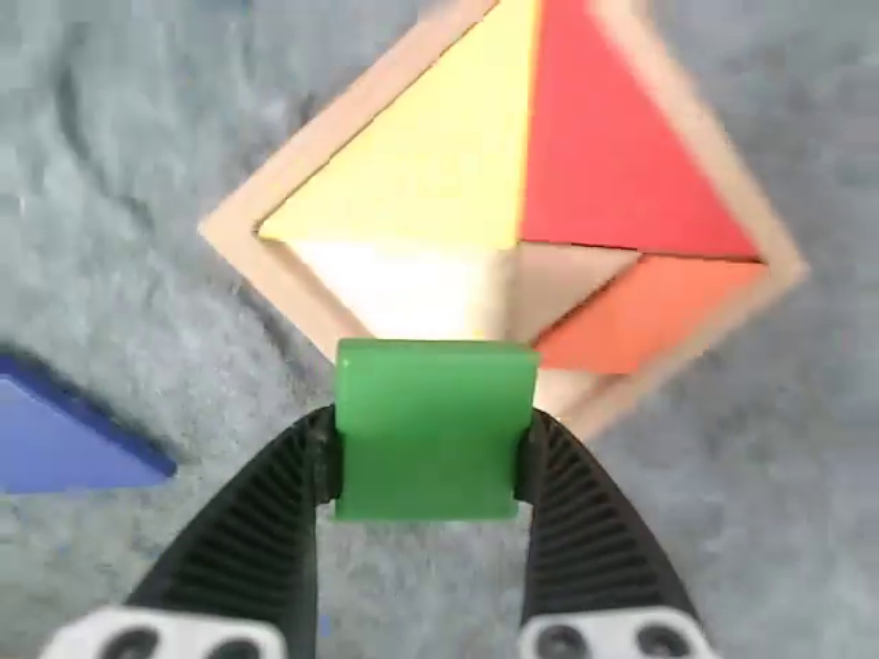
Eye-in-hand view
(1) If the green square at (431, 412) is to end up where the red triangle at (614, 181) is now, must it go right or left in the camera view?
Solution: right
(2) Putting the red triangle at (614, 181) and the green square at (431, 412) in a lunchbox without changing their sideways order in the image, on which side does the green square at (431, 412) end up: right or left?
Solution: left
